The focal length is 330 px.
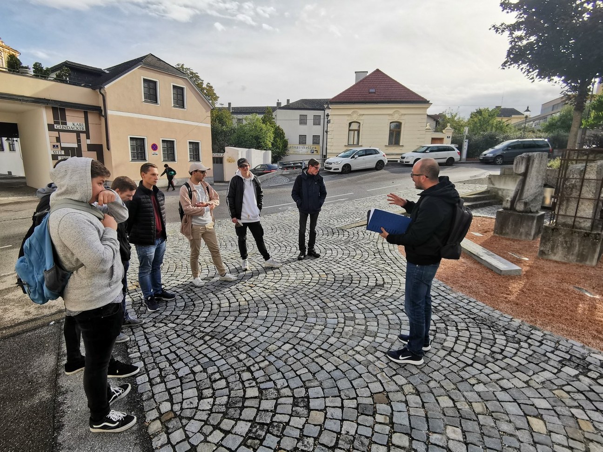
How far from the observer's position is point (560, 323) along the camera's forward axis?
421 cm

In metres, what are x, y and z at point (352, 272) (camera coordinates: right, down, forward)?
(0.94, 0.86, 5.96)

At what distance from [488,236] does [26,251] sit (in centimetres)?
908

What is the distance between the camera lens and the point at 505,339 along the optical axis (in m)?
3.86

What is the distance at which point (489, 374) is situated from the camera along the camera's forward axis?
3.23 m

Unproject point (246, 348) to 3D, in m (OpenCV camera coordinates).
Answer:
(-0.62, 1.38, 3.66)

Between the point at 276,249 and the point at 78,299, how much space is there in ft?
17.3

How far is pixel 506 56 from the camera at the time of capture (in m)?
21.4

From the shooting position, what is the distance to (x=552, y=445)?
96.0 inches

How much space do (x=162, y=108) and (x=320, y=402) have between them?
2247 cm

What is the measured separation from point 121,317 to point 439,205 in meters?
2.89

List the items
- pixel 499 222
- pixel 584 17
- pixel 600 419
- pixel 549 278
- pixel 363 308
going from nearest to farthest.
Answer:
pixel 600 419 → pixel 363 308 → pixel 549 278 → pixel 499 222 → pixel 584 17

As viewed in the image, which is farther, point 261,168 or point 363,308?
point 261,168

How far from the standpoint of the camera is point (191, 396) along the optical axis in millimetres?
2943

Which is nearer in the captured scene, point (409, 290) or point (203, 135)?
point (409, 290)

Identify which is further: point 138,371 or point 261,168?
point 261,168

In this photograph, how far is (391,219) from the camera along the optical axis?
338 centimetres

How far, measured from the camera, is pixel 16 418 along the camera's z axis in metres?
2.71

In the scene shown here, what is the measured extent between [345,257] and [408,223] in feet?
11.7

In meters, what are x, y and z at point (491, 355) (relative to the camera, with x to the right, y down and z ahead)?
(2.07, 1.41, 3.55)

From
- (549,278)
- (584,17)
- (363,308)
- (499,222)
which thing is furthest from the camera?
(584,17)

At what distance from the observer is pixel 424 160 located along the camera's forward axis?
3.29 m

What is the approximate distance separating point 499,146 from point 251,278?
24604 mm
